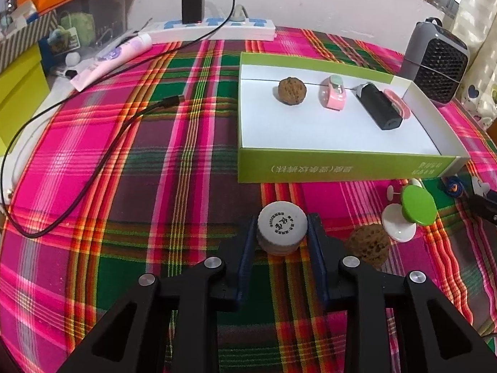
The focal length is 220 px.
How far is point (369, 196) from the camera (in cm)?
16.5
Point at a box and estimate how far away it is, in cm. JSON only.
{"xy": [337, 165], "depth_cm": 15.0}
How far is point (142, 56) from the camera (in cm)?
27.3
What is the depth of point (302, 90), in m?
0.210
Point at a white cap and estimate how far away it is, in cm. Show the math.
Position in the image: (282, 231)
Edges: (280, 255), (283, 200)
Apparent span = √((283 - 280)² + (255 - 200)²) = 55 px
Real span ≈ 3.0 cm
Distance from the camera = focal length × real span / apparent span = 220 × 3.0 / 55 = 12.0 cm
